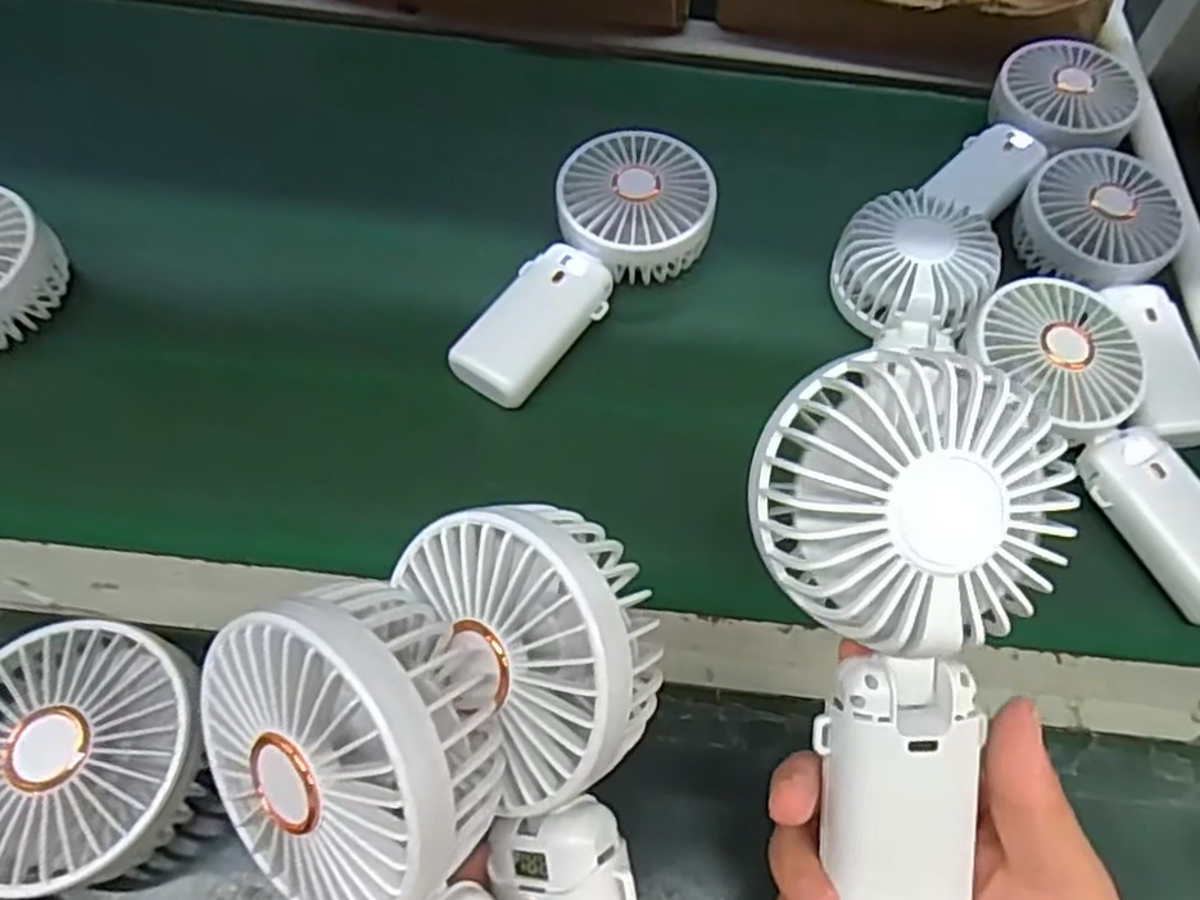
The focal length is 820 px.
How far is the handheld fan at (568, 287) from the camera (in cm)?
44.8
